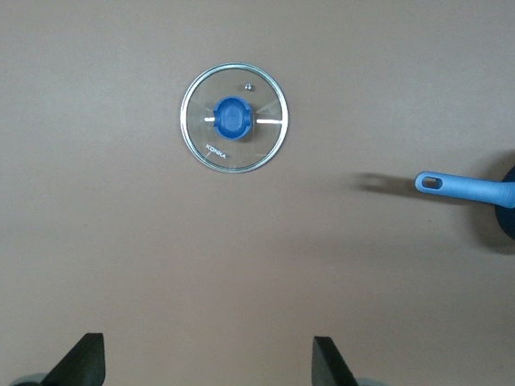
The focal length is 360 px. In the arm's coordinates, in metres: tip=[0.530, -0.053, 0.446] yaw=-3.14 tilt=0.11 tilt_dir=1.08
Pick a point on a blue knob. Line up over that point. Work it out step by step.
Blue knob: pixel (233, 122)
Spot straight below the gripper: (238, 210)
Gap right in the picture ≈ -0.004 m
Gap up in the picture ≈ 0.140 m
Picture right, in the arm's axes = (cos(yaw), sin(yaw)) = (cos(-3.14), sin(-3.14)) = (-1.000, -0.002)
Picture up, in the arm's axes = (-sin(yaw), cos(yaw)) = (0.002, -1.000)
Move = gap right × picture right + gap up × picture up = -0.004 × (-1.000, -0.002) + 0.140 × (0.002, -1.000) = (0.004, -0.140) m
Goal = tip + move = (0.530, -0.053) + (0.004, -0.140) = (0.534, -0.193) m
Length of the move = √(0.004² + (-0.140)²) = 0.140 m
Already lined up (within 0.02 m)? 0.140 ≥ 0.02, so no
